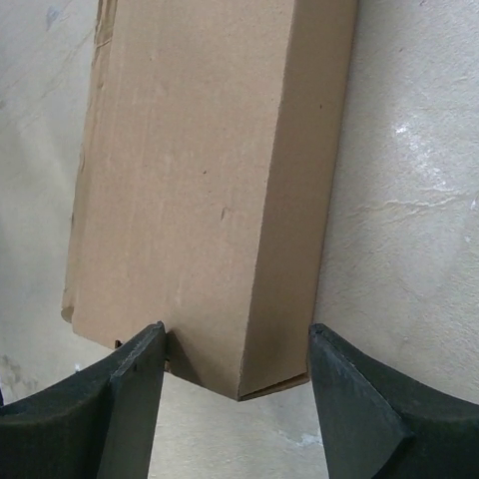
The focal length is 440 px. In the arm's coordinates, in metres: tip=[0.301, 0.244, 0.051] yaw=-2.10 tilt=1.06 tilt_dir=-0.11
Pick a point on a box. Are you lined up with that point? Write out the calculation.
Box: at (219, 72)
Spot straight below the gripper: (236, 350)
Error right in the image ~ 0.007 m (measured in the arm's xy plane; from this camera angle, the point appears left of the landing spot)
Error up in the image ~ 0.092 m
Image right, in the arm's axes = (cos(yaw), sin(yaw)) = (cos(-2.10), sin(-2.10)) = (-0.505, -0.863)
Image up, in the arm's axes = (-sin(yaw), cos(yaw)) = (0.863, -0.505)
Move = error right * image right + error up * image up = 0.007 * (-0.505, -0.863) + 0.092 * (0.863, -0.505) = (0.076, -0.053) m
Target = tip + move = (0.301, 0.244) + (0.076, -0.053) = (0.377, 0.191) m
Distance to move = sqrt(0.076**2 + (-0.053)**2) = 0.093 m
Lined up (within 0.02 m)? 0.093 >= 0.02, so no
